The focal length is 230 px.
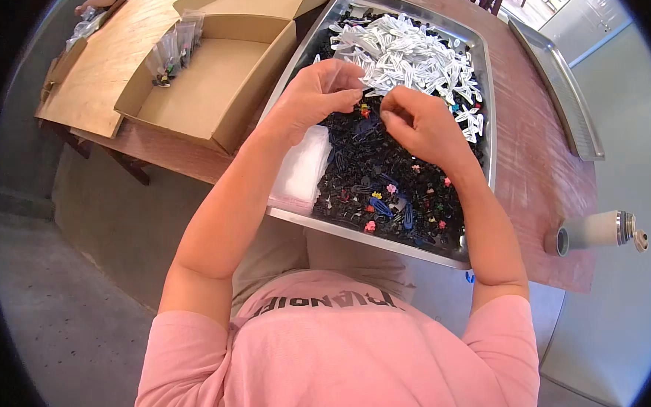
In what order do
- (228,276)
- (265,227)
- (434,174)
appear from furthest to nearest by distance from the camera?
(265,227), (434,174), (228,276)

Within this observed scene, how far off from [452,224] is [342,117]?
250 millimetres

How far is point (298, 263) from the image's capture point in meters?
0.511

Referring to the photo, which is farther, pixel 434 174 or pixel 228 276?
pixel 434 174

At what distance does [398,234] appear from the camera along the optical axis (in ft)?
1.094

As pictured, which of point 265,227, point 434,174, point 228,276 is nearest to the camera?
point 228,276

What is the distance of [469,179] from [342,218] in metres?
0.184

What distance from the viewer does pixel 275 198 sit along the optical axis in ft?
1.048

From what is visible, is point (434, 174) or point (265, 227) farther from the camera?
point (265, 227)

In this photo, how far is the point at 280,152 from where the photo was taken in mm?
257

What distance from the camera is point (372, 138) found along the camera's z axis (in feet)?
1.128

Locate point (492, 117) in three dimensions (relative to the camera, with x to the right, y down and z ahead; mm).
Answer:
(315, -169, 327)

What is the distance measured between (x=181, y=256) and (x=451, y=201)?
39.9cm

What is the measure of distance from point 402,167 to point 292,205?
0.578 ft

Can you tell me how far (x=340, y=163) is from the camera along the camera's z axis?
34.1cm

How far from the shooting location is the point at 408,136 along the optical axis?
24.4 centimetres

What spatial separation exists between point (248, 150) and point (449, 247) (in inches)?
12.97

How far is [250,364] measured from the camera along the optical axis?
171 mm

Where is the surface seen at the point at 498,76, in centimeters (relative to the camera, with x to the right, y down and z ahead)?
(43.6, -33.6, 39.3)

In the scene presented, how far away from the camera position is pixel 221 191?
0.782 feet

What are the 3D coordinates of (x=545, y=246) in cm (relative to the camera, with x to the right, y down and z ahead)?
(49.1, 9.2, 32.5)

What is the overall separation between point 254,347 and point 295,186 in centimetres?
22.1
